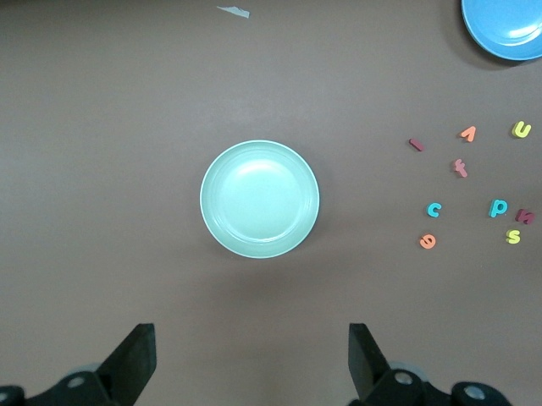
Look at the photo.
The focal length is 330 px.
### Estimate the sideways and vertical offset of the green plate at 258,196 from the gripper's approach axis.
Left 16 mm, up 44 mm.

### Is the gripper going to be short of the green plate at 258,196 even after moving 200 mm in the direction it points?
Yes.

